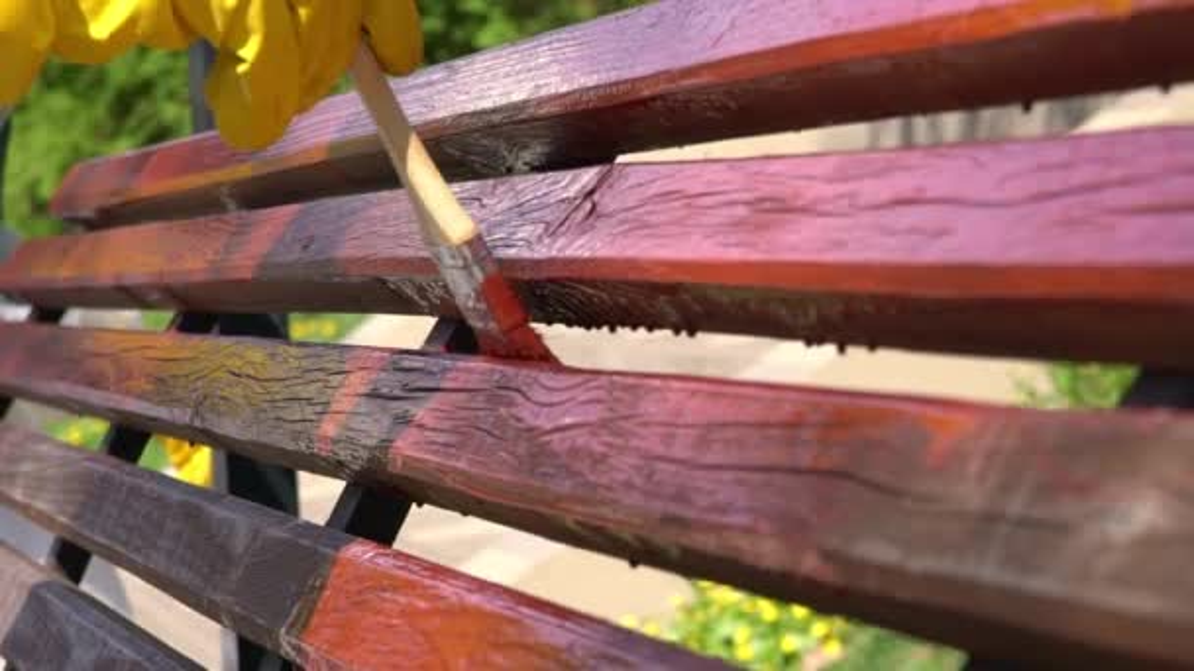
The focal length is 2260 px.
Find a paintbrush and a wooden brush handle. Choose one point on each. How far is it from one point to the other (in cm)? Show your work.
Paintbrush: pixel (450, 228), depth ≈ 95.4 cm
Wooden brush handle: pixel (411, 157), depth ≈ 95.6 cm
Offset across the image ≈ 3.4 cm
Depth offset = 95.6 − 95.4 = 0.2 cm
Straight-line distance = √(offset across the image² + depth offset²) = √(3.4² + 0.2²) = 3.4 cm
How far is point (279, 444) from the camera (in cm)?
108.0
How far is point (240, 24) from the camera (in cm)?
87.9
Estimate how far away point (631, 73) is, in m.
0.946
